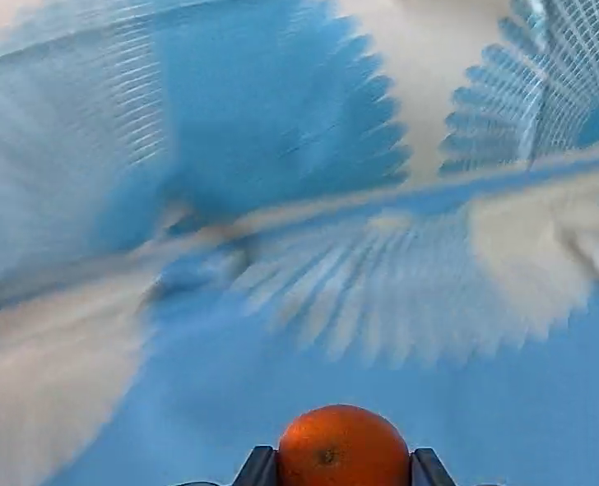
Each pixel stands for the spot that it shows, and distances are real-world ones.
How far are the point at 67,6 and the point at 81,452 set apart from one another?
0.22 m

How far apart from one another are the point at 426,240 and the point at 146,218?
151 millimetres

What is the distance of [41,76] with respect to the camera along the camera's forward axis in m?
0.27

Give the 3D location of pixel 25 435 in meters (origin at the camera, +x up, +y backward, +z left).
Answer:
(-0.097, -0.290, 0.147)

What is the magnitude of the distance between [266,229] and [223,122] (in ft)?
0.21

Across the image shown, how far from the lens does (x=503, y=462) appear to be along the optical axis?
0.24 metres

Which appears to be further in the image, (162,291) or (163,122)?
(162,291)

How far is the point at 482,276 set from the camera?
1.019 feet

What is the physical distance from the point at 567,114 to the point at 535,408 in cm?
18.9

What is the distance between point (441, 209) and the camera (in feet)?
1.11

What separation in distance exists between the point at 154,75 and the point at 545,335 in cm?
23.0

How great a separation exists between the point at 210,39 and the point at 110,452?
205 mm

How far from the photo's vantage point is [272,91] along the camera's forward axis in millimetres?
305

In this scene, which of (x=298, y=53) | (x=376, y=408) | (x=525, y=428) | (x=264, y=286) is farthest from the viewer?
(x=264, y=286)

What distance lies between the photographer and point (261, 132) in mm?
315

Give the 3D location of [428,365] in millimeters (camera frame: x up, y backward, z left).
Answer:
(-58, -281, -61)

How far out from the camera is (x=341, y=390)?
280mm

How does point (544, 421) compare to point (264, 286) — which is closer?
point (544, 421)

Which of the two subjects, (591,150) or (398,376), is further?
(591,150)

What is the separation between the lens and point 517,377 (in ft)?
0.88

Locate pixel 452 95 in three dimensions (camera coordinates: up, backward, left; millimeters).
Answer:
(83, -328, -84)

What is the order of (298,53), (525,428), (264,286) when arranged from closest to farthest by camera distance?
(525,428) < (298,53) < (264,286)

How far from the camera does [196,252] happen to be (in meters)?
0.33
